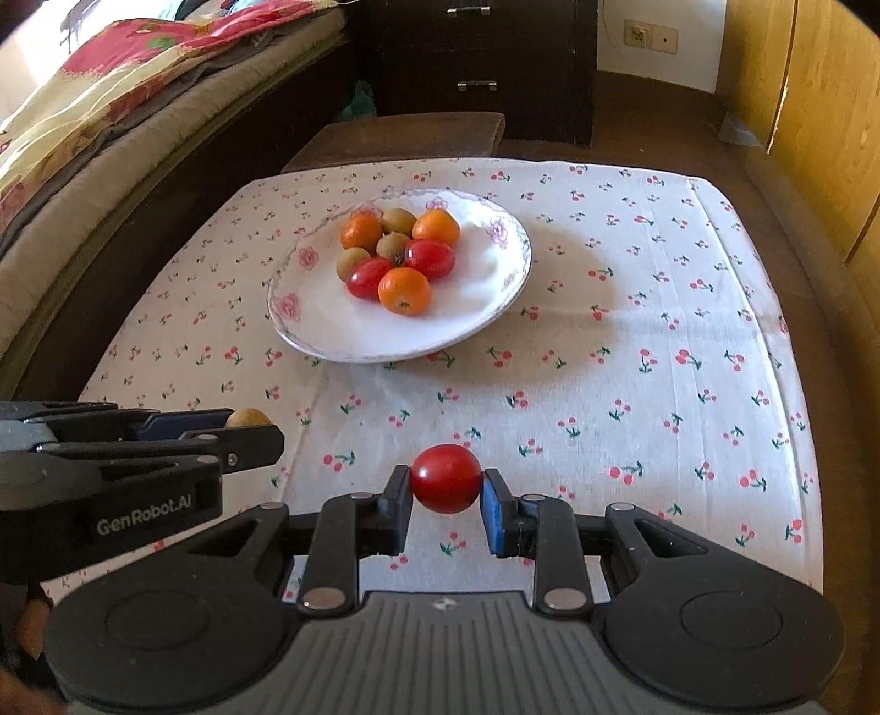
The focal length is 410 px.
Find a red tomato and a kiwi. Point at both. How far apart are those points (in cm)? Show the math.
Red tomato: pixel (444, 475), depth ≈ 13.5 cm
Kiwi: pixel (395, 219), depth ≈ 29.9 cm
Offset across the image ≈ 16.2 cm
Depth offset = 29.9 − 13.5 = 16.4 cm
Total distance = √(offset across the image² + depth offset²) = √(16.2² + 16.4²) = 23.1 cm
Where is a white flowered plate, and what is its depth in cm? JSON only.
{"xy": [313, 311], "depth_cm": 28.1}
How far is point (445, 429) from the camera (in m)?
0.231
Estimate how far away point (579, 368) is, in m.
0.240
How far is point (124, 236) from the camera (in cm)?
33.2
